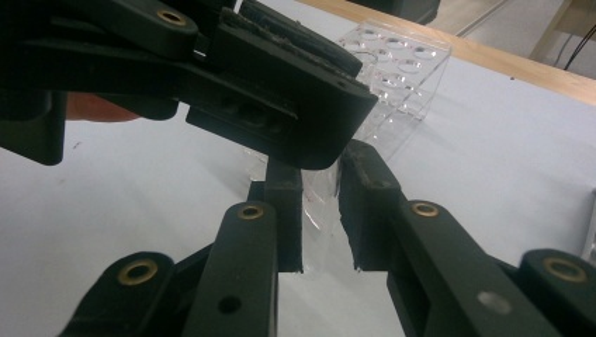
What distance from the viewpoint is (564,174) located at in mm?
244

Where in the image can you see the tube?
(319,202)

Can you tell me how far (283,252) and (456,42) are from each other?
18.25 inches

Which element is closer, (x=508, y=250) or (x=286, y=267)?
(x=286, y=267)

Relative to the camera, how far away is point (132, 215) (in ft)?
0.723

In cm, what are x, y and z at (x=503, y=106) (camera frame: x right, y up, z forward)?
(20.5, 6.2, 30.2)

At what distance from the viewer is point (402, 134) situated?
10.48 inches

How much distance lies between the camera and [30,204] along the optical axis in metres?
0.226

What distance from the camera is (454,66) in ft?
1.146

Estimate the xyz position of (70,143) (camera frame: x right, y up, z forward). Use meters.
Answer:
(-0.201, 0.022, 0.268)

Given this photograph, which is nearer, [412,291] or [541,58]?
[412,291]

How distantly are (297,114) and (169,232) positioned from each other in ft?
0.542

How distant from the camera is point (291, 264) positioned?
0.080 meters

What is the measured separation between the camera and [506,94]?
315 mm

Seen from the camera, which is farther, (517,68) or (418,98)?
(517,68)

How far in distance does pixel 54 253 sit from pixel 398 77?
0.261m

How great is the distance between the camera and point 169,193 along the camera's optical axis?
23.4 cm

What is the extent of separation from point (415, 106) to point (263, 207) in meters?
0.229
